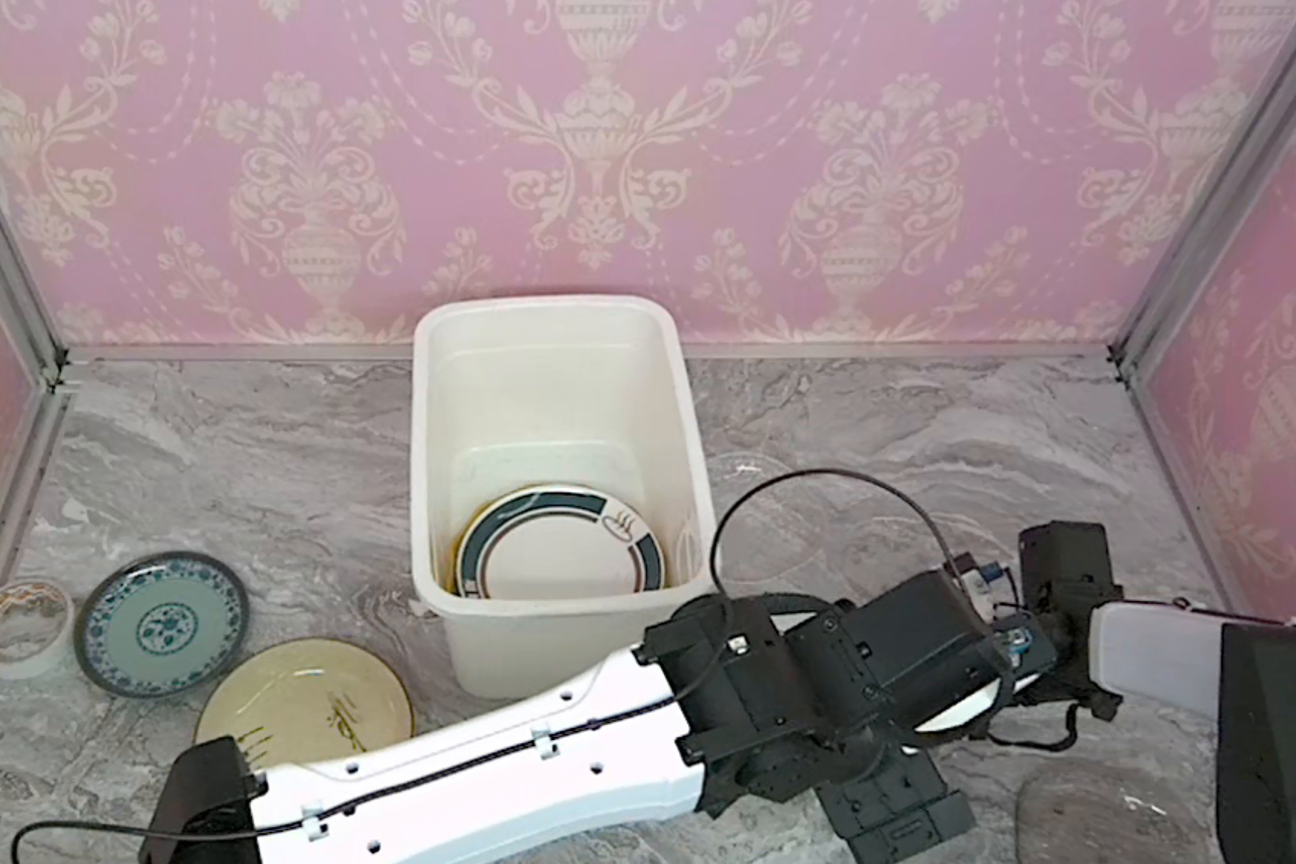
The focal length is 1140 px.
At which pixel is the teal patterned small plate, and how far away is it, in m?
(166, 623), 1.018 m
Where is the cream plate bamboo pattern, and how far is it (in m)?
(306, 701), 0.962 m
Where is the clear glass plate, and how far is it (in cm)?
(1114, 852), 89.0 cm
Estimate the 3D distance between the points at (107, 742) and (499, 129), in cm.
64.4
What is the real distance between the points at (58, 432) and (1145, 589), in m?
1.084
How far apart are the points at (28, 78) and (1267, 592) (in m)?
1.235
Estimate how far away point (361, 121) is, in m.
1.057
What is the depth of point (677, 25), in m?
0.978
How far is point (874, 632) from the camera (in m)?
0.519
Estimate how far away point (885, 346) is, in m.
1.280
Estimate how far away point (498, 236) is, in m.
1.146
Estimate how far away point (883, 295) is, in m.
1.218
